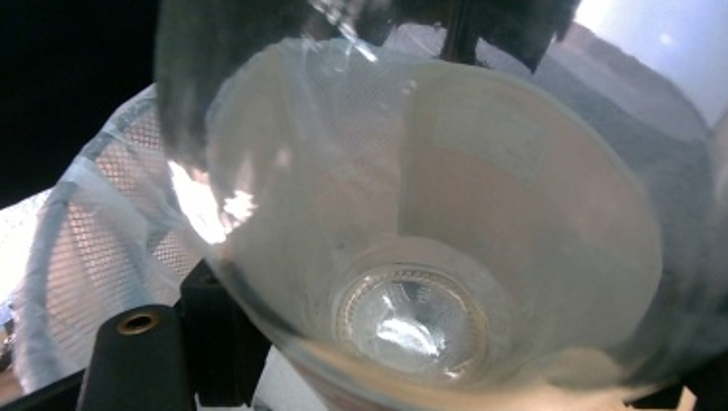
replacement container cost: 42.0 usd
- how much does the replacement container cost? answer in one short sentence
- the replacement container costs 42.0 usd.
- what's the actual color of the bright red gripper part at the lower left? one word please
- black
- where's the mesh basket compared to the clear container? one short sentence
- the mesh basket is to the left of the clear container.
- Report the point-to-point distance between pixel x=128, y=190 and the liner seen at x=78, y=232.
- Looks like 1.4 inches.
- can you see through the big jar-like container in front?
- yes, it's see-through
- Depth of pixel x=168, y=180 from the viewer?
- Approximately 10.0 inches.
